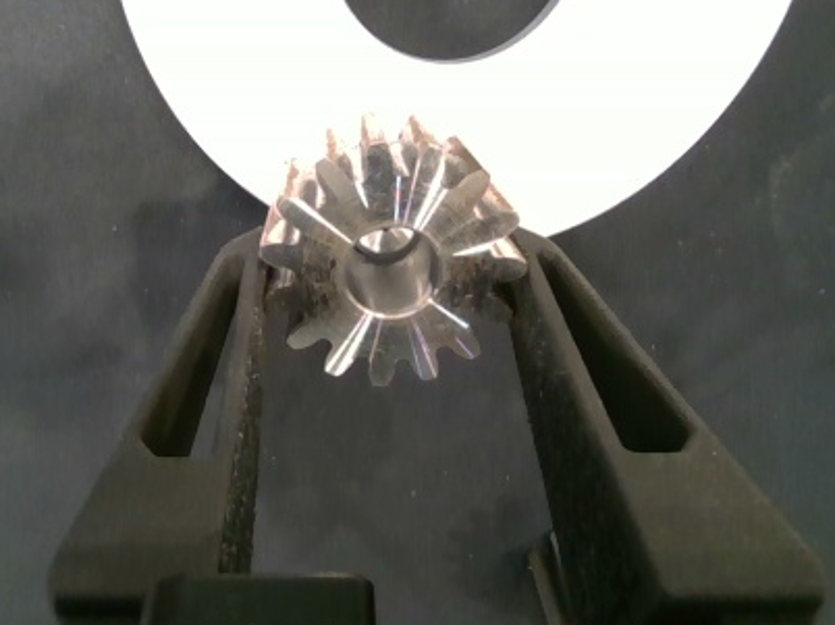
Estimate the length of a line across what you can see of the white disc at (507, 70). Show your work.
Real size ~ 12.9 cm
Endpoints: (148, 70), (752, 70)
Size in the image = 752 - 148 = 604 px
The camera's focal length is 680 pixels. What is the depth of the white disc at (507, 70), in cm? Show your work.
Depth = focal length * real size / size in the image = 680 * 12.9 / 604 = 14.5 cm
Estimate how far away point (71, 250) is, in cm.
17.1
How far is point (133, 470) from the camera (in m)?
0.074
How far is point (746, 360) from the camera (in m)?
0.175
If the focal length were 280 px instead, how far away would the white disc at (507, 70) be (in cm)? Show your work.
Depth = focal length * real size / size in the image = 280 * 12.9 / 604 = 6.0 cm
